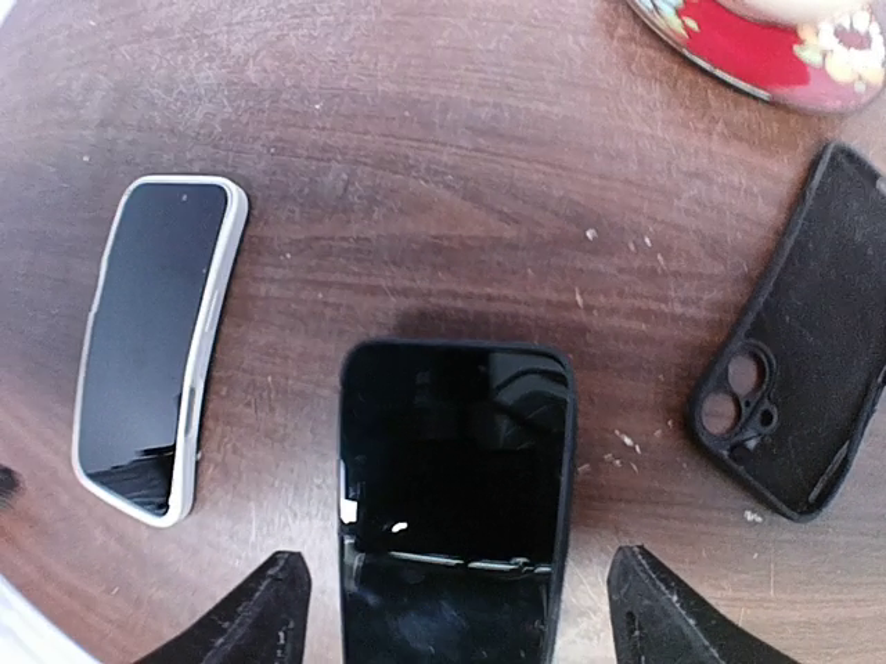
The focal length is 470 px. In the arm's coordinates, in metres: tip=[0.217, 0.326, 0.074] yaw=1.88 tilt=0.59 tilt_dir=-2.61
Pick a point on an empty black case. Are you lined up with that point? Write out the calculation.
Empty black case: pixel (796, 358)
Spot straight below the gripper: (477, 531)
Error right in the picture: about 0.121 m
Error up in the picture: about 0.049 m
Picture right, in the arm's axes = (cos(yaw), sin(yaw)) = (cos(1.88), sin(1.88)) = (-0.304, 0.953)
Picture up, in the arm's axes = (-sin(yaw), cos(yaw)) = (-0.953, -0.304)
Move = error right * picture right + error up * picture up = 0.121 * (-0.304, 0.953) + 0.049 * (-0.953, -0.304) = (-0.083, 0.100) m
Target = tip + move = (0.217, 0.326) + (-0.083, 0.100) = (0.134, 0.426) m
Distance to move = sqrt((-0.083)^2 + 0.100^2) = 0.130 m
Lined up (within 0.02 m)? 0.130 >= 0.02, so no
